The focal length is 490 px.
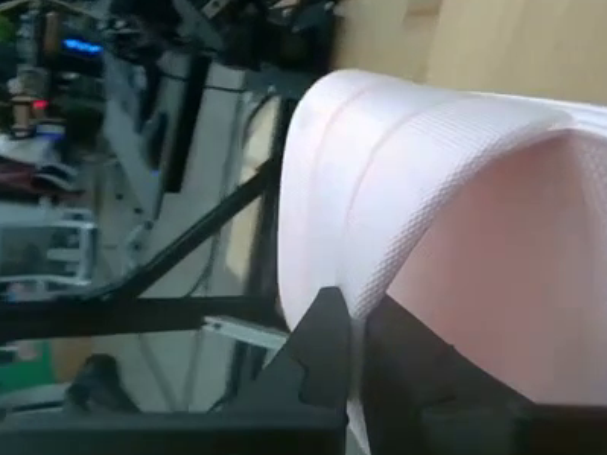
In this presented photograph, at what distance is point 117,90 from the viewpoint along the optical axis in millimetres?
1200

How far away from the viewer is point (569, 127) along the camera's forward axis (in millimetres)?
102

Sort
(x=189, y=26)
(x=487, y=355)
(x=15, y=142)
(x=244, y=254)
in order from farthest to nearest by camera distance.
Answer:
1. (x=15, y=142)
2. (x=244, y=254)
3. (x=189, y=26)
4. (x=487, y=355)

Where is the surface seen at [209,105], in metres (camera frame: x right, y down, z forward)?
(-0.179, -0.232, 0.933)

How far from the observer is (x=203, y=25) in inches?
18.32

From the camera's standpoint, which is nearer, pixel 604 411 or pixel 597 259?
pixel 604 411

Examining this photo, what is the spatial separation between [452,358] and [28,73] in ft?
13.88

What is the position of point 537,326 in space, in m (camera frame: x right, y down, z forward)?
(0.063, 0.027, 0.133)

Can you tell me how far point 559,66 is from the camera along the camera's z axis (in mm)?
238

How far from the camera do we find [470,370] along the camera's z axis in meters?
0.07

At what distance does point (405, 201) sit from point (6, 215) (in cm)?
522.2

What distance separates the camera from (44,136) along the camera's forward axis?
3.92m

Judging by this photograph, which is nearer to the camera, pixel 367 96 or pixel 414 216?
pixel 414 216

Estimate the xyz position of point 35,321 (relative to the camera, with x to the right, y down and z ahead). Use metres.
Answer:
(-0.295, 0.104, 0.542)

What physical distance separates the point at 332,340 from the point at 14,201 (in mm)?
5097

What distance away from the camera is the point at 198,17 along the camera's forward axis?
0.46 metres

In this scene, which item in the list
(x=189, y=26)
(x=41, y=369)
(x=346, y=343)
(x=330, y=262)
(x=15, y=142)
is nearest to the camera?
(x=346, y=343)

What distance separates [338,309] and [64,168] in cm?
449.3

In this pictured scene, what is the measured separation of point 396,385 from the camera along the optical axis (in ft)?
0.24

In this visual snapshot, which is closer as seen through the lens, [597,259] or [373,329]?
[373,329]

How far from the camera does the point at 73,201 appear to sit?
172.78 inches

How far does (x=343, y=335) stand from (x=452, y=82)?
0.25 m

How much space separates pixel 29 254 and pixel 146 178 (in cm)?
375.6
